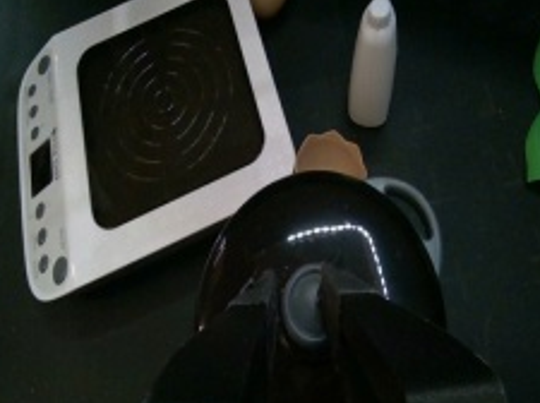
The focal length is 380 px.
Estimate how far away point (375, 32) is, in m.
0.22
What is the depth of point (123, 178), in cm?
24.6
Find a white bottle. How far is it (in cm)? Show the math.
Pixel: (373, 68)
Opposite edges: (354, 53), (394, 59)
Span in pixels = √((394 − 354)² + (59 − 53)²) = 40 px
Physical span ≈ 2.5 cm
Distance from the camera = focal length × physical span ÷ span in pixels = 380 × 2.5 ÷ 40 = 23.8 cm
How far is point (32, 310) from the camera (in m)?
0.26
